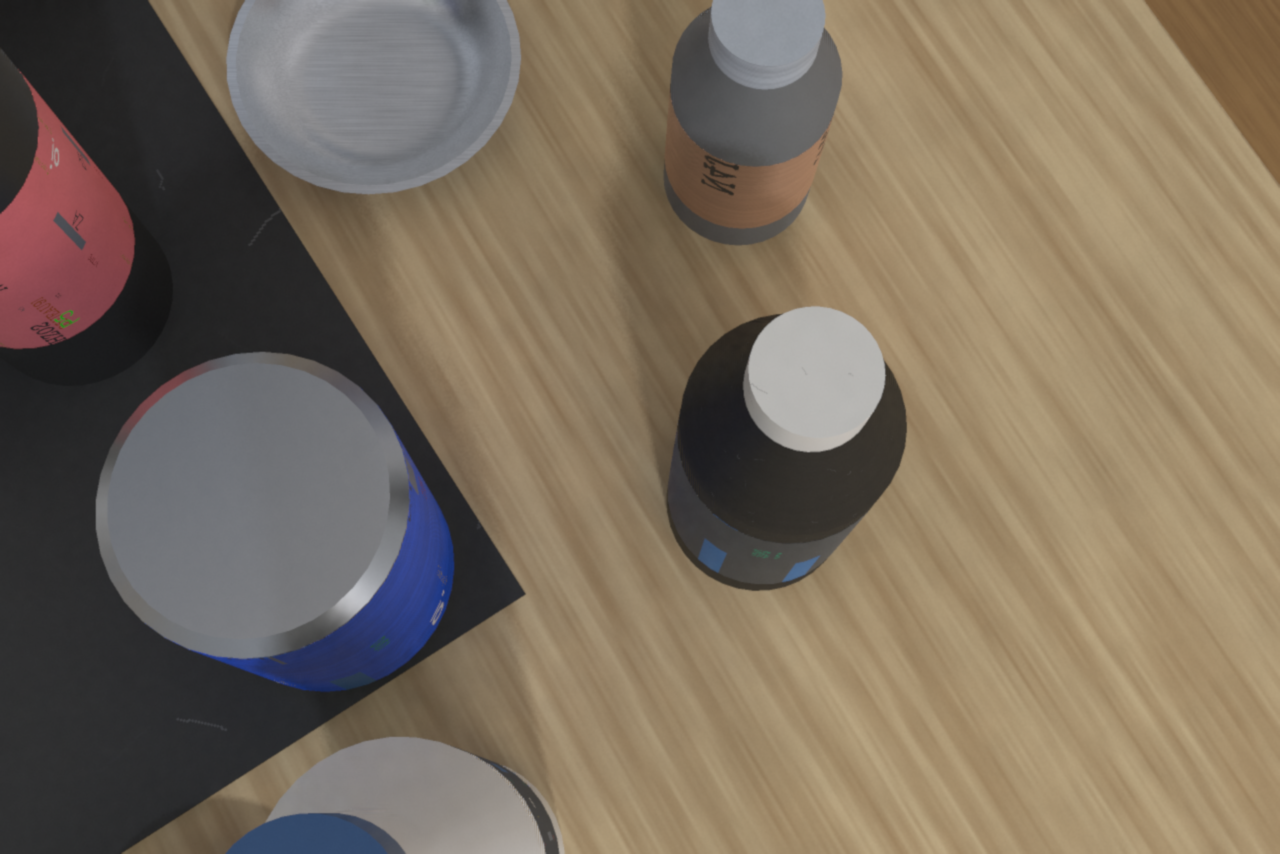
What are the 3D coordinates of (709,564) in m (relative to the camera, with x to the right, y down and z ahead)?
(0.020, 0.041, 0.439)

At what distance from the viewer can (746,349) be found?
35.3cm

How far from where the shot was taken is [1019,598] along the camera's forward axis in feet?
1.504

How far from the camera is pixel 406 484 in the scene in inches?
13.95

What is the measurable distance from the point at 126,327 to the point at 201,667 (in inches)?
4.13

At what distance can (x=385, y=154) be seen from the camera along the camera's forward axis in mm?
487

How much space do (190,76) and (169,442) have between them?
7.53 inches

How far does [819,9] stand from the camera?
0.391 m

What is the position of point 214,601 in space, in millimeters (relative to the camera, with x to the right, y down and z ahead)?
(-98, 40, 343)

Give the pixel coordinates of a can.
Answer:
(274, 524)

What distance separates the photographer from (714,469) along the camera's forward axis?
0.358 metres

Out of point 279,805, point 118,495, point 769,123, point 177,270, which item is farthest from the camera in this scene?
point 177,270

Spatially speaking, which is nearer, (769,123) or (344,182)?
(769,123)

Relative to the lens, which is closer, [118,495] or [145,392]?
[118,495]

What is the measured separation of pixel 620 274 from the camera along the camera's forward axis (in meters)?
0.482

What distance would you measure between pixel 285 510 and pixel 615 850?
0.157 m

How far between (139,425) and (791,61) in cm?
18.7

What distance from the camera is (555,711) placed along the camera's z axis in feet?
1.469
